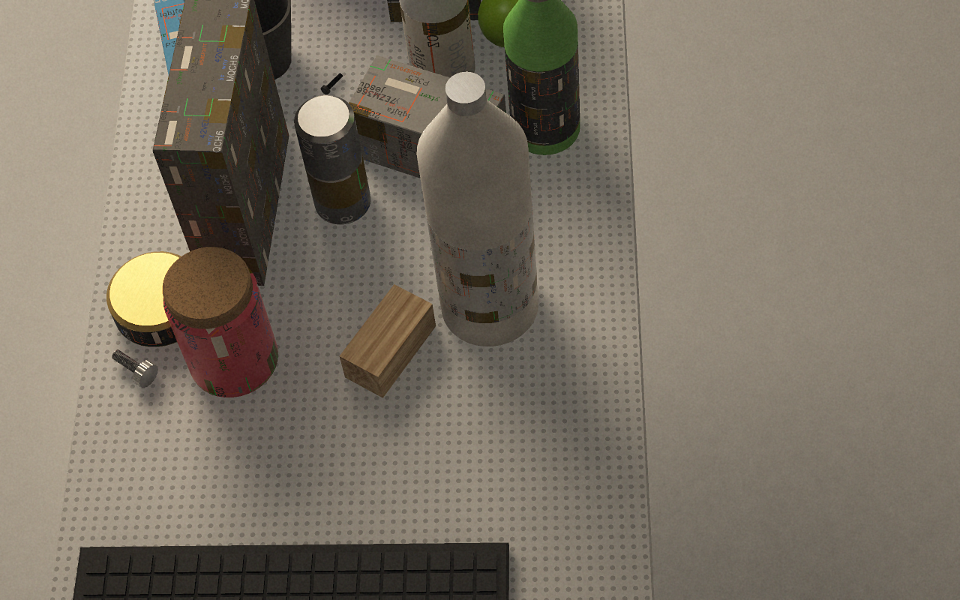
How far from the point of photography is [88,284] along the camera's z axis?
2.527m

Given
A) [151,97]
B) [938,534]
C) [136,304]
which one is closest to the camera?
[136,304]

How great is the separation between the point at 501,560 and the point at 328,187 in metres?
0.379

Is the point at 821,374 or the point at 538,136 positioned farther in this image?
the point at 821,374

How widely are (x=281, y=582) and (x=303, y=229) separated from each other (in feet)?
1.179

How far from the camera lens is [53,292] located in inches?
99.37

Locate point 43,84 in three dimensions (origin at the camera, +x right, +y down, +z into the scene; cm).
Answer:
(-67.5, -33.4, 272.8)

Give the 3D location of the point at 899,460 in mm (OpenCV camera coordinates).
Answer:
(548, 209, 2301)

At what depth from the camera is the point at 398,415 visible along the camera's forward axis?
5.023 feet

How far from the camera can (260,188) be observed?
5.188 feet

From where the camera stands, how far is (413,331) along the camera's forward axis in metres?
1.533

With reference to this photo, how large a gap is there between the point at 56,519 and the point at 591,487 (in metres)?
1.082

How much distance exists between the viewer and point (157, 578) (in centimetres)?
144.6

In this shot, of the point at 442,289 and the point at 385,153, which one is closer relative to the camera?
the point at 442,289

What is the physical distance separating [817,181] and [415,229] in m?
1.065

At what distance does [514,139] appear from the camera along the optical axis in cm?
136.8

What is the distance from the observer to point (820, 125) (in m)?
2.592
